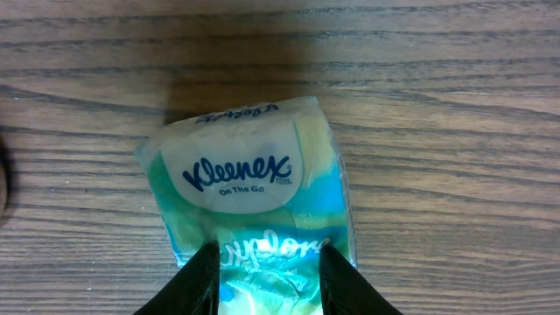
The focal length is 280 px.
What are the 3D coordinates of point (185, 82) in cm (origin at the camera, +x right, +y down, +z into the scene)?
(-2.9, -2.3, 9.0)

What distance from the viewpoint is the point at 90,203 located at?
10.4 cm

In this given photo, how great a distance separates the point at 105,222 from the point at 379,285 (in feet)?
0.387

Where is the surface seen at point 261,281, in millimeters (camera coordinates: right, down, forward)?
(-5, 39, 89)

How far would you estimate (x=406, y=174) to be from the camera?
0.349 feet

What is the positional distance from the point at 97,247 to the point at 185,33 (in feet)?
0.292

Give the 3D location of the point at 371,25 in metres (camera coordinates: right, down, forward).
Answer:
(0.029, -0.040, 0.086)

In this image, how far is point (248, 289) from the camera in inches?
3.53

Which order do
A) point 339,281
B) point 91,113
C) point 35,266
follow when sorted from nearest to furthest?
point 339,281
point 91,113
point 35,266

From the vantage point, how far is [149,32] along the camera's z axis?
84 mm

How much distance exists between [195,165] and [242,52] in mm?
38

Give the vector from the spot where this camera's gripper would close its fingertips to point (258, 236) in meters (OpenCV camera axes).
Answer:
(-0.005, -0.011, -0.012)

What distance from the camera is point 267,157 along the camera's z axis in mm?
75

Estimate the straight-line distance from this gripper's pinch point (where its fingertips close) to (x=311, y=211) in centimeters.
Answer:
2.6

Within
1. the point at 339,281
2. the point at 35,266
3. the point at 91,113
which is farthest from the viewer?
the point at 35,266

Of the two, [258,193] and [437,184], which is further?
[437,184]

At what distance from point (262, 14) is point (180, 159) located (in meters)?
0.048

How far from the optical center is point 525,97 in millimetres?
97

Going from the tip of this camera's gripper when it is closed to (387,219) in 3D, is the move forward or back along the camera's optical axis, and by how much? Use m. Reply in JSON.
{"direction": "forward", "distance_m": 0.019}

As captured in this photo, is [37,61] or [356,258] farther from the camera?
[356,258]

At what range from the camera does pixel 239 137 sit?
0.242ft

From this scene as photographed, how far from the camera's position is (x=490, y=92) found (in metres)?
0.096

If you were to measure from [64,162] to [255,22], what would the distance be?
0.080m

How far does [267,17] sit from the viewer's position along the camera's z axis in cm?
8.4

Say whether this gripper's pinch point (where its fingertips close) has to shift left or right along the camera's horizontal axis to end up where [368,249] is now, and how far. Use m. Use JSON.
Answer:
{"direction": "right", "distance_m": 0.039}
